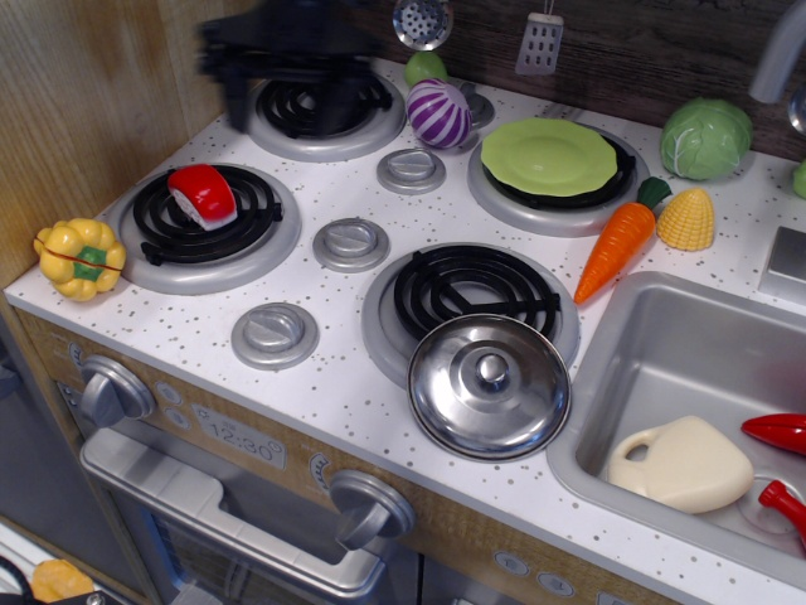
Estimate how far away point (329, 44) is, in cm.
40.3
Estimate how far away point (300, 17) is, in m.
0.384
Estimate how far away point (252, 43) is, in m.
0.399
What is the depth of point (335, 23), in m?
0.391
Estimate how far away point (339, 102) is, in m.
0.448
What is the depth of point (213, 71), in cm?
41.4
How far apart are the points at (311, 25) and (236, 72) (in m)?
0.049
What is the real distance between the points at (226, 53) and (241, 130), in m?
0.053
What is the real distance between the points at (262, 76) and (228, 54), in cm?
2.4
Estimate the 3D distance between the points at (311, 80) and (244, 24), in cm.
4.7
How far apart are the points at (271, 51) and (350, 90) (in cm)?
5.1
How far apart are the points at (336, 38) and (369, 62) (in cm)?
2.4
